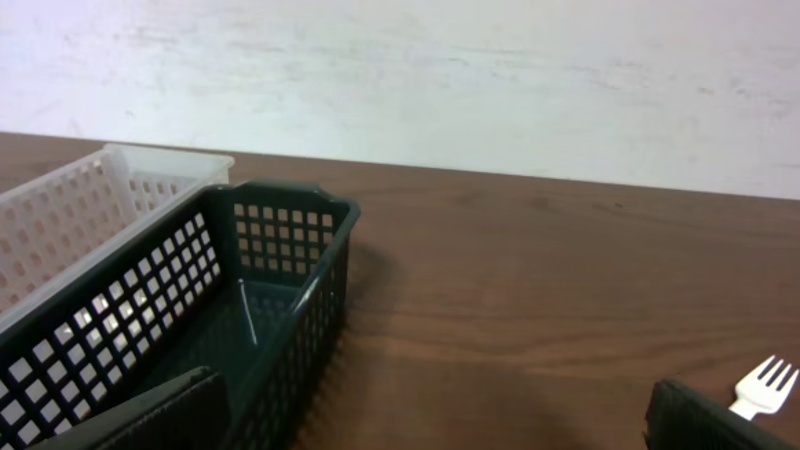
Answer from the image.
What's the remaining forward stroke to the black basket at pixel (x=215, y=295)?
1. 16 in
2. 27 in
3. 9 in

3.

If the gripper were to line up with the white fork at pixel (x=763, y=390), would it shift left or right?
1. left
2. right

2.

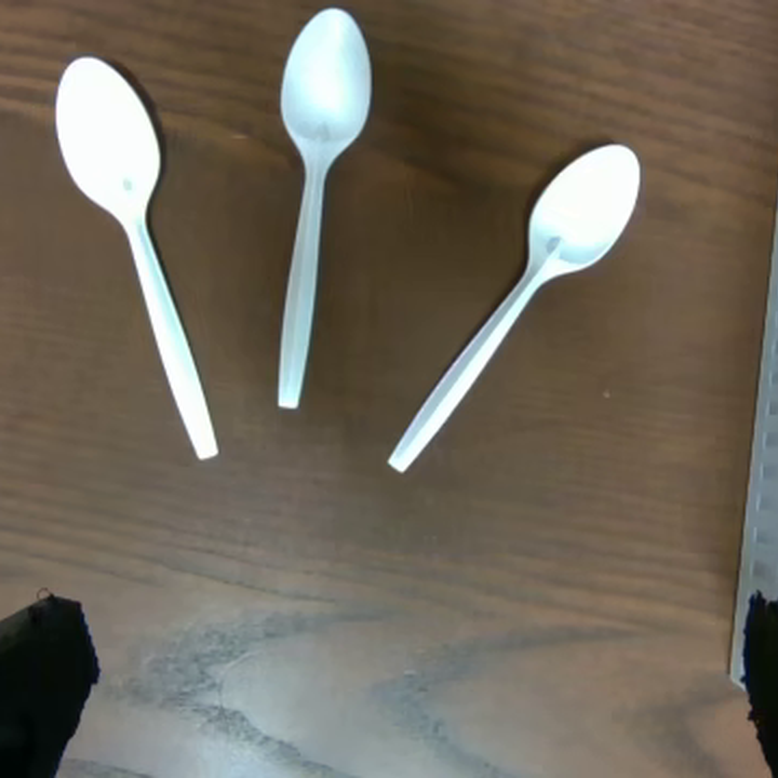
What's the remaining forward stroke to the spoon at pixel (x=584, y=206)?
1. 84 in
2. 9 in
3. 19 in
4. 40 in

2.

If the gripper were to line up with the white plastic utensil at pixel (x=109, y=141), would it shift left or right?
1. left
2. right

1.

